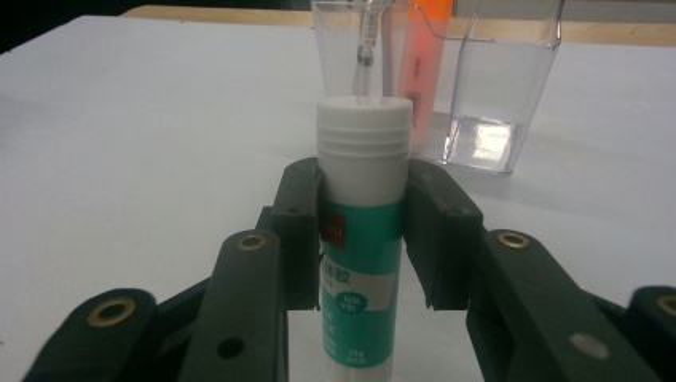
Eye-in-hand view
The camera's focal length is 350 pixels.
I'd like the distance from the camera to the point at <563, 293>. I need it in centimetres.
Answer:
The camera is 5.8 centimetres from the point at <563, 293>.
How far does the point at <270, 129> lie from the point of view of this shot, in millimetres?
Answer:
Roughly 282 millimetres.
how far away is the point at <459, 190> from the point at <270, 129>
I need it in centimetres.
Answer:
Best guess: 21.9 centimetres.
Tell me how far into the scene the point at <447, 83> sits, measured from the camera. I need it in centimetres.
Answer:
19.0 centimetres, roughly.
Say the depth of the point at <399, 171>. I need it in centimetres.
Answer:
Close to 9.4 centimetres.
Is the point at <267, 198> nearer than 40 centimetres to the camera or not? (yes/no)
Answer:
yes
